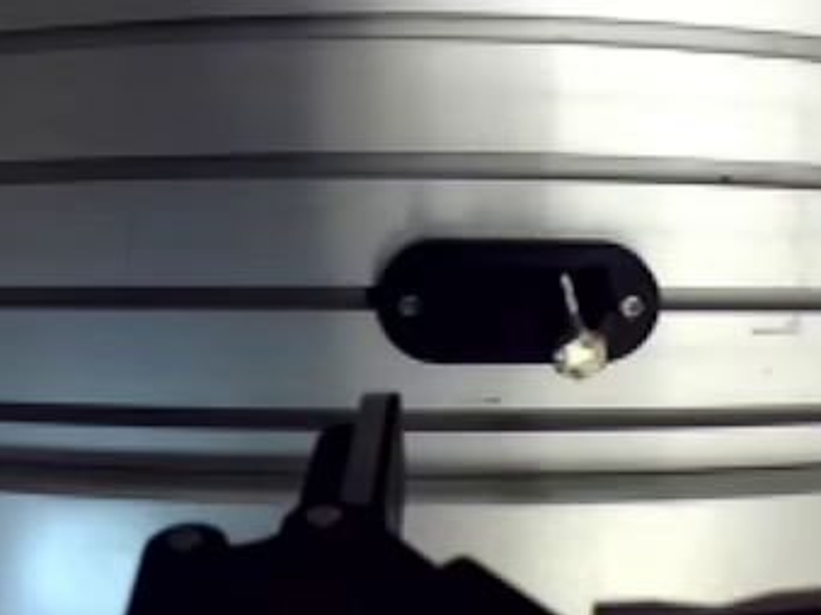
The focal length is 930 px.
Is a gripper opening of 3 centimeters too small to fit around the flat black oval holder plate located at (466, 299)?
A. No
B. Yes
B
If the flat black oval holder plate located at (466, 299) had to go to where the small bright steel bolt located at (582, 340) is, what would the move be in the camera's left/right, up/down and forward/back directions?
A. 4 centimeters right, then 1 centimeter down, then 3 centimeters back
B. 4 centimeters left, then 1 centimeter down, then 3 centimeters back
A
